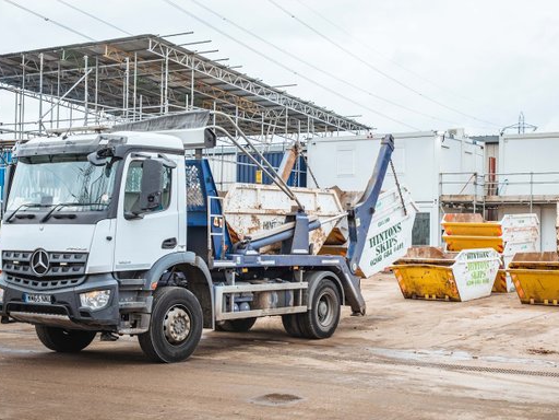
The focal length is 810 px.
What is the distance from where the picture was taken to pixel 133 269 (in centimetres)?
1046

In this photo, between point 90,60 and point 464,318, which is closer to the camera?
point 464,318

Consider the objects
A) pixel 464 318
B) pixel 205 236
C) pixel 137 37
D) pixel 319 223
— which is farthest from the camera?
pixel 137 37

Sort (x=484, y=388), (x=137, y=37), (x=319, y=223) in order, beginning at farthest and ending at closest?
(x=137, y=37), (x=319, y=223), (x=484, y=388)

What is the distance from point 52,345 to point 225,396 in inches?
173

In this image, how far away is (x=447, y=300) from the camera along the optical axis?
789 inches

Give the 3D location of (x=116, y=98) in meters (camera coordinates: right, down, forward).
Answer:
(-7.26, -4.93, 36.29)

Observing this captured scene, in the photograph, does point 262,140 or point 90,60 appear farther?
point 262,140

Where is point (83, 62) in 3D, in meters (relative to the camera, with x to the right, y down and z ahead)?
(-6.85, -5.14, 28.56)

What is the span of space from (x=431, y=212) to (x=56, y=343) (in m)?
23.8

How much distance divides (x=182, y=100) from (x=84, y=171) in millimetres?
25901

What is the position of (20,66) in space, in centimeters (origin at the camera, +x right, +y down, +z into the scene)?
(-928, -514, 2928)

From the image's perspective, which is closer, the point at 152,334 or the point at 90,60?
the point at 152,334

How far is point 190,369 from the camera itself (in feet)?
34.3

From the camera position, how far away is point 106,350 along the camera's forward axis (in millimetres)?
12470

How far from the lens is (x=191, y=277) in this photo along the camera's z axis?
1155 cm

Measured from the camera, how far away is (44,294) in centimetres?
1025

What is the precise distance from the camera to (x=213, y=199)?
1167 centimetres

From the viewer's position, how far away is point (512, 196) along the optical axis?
3315cm

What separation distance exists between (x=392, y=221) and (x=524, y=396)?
7.52 m

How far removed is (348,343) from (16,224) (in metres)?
5.66

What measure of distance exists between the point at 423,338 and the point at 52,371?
6.52m

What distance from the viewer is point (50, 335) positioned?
11951mm
